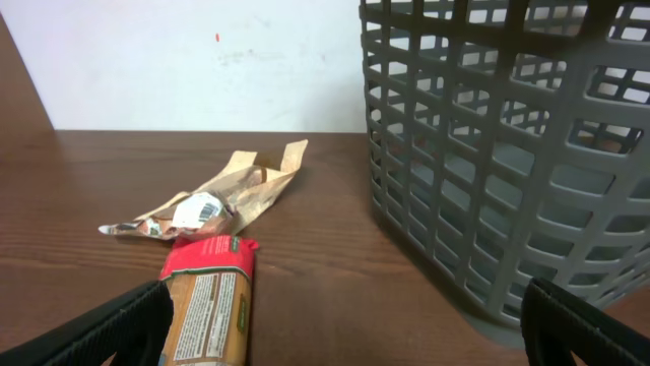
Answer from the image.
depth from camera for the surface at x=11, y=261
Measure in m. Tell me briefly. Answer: Somewhere near 0.339 m.
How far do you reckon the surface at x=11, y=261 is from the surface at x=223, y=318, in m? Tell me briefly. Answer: About 0.269 m apart.
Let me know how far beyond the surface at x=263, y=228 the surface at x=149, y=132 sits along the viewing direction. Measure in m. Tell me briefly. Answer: Just about 0.246 m.
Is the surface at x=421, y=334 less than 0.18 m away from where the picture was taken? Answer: No.
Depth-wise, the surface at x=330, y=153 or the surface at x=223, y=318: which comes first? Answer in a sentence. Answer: The nearer one is the surface at x=223, y=318.
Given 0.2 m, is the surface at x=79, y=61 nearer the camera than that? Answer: No.
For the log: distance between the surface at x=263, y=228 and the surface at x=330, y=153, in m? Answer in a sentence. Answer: The distance is about 0.212 m.
